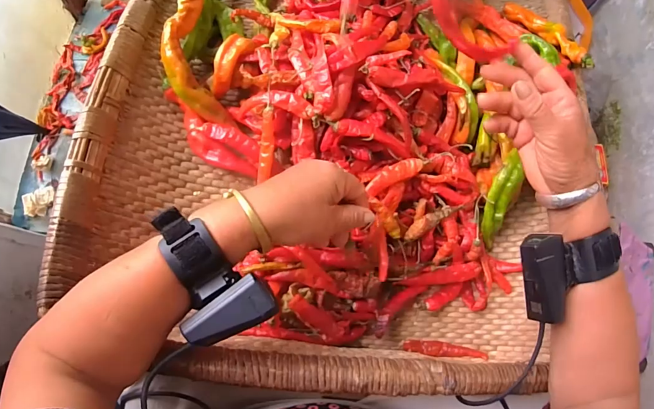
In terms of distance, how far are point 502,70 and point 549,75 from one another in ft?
0.131

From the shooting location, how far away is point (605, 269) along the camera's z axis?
239 mm

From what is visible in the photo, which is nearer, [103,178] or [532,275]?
[532,275]

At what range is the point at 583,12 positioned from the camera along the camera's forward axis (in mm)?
673

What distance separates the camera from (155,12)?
40.4cm

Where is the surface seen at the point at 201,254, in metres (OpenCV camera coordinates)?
(-0.082, 0.033, 0.242)

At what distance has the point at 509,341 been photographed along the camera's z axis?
38.8 cm

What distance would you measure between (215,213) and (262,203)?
3.3cm

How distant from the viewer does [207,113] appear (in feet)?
1.313

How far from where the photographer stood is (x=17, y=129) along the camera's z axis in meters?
0.580

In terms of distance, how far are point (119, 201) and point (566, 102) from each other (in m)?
0.420

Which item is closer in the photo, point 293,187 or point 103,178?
point 293,187

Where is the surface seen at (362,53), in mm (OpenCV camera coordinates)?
(37, -153, 367)

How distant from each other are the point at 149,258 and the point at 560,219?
30.8 centimetres

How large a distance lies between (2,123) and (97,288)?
61.3 cm

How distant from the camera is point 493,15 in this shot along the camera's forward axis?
0.444 m

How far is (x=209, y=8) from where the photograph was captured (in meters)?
0.413

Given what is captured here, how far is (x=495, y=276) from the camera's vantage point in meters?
0.412

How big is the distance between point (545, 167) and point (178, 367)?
329 millimetres

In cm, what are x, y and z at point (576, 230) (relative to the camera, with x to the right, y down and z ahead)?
(19.5, 2.3, 25.1)
